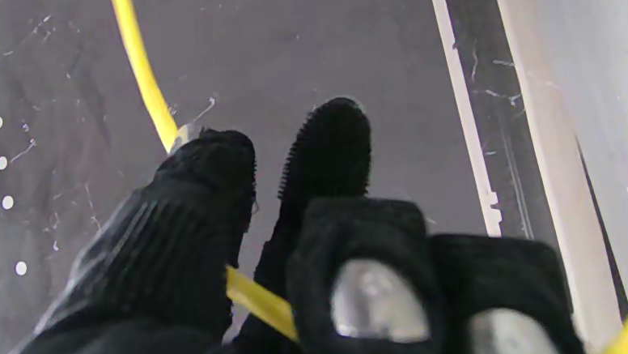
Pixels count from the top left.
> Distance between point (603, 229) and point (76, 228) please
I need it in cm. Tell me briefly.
Straight-line distance, point (603, 229) to point (76, 228): 56.0 cm.
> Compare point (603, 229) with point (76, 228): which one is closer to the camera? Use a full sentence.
For point (603, 229) versus point (76, 228), closer to the camera is point (603, 229).
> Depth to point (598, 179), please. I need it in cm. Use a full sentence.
Seen from the camera, point (598, 179) lies at a depth of 38.7 cm.
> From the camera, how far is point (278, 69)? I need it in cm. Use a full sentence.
Measured from the camera, point (278, 69) is 51.4 cm away.
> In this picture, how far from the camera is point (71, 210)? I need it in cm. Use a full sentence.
Point (71, 210) appears at a camera distance of 53.9 cm.
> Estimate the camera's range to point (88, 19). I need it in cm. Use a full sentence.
The camera sees point (88, 19) at a depth of 53.9 cm.
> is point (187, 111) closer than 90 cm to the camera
Yes.
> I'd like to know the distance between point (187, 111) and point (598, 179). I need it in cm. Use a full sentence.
In the real scene, point (187, 111) and point (598, 179) are separated by 41.0 cm, point to point.
